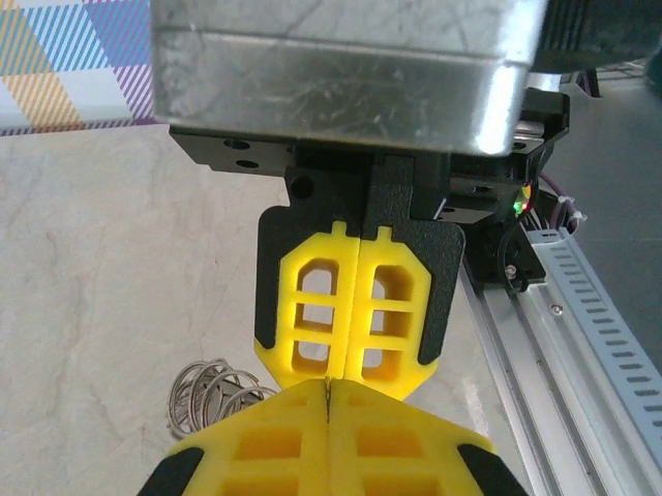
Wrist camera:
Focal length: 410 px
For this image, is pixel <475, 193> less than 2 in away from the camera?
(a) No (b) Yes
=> a
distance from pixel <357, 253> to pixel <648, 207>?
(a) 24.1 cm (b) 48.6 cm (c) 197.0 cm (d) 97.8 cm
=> b
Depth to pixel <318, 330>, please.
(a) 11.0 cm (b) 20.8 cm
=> a
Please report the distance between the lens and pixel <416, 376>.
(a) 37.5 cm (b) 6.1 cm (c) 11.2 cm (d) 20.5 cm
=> c
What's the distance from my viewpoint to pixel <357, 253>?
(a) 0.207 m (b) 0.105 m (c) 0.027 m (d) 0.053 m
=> b
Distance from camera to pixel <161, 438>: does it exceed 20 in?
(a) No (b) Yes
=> a
